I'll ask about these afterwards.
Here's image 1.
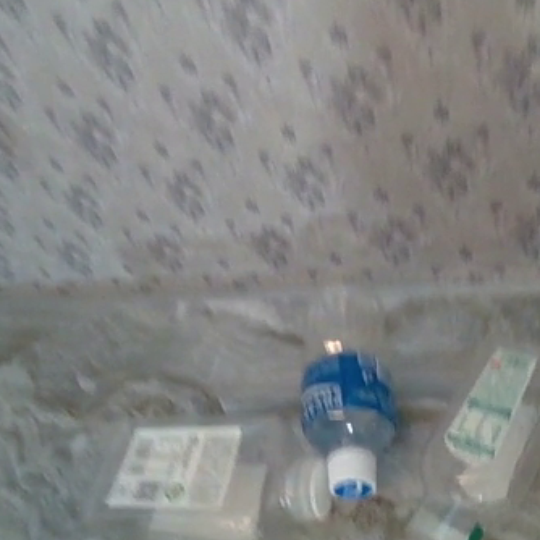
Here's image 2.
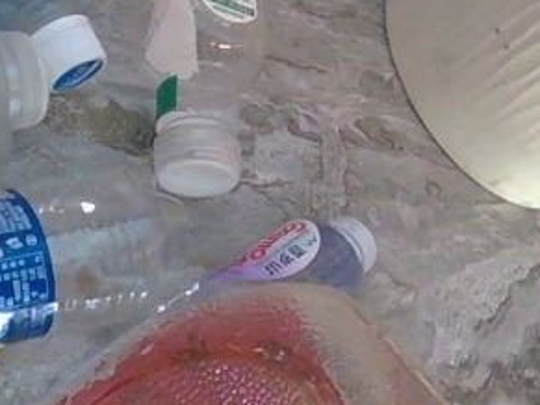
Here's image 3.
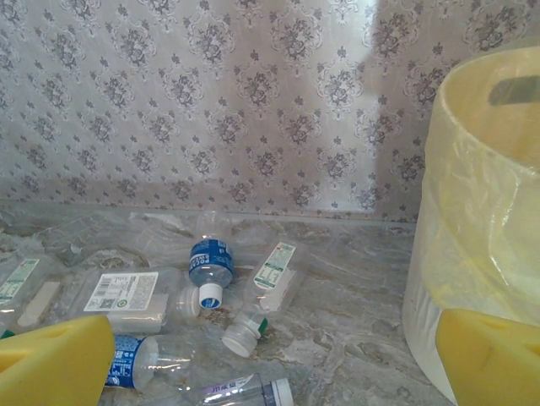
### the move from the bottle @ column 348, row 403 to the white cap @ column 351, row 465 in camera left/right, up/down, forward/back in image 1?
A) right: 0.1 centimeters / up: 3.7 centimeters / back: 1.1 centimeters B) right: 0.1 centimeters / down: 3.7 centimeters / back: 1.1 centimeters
B

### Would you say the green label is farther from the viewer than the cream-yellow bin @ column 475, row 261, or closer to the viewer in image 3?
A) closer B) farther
B

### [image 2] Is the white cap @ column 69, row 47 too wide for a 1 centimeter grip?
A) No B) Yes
B

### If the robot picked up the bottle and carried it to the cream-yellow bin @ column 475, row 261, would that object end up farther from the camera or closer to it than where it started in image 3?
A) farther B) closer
B

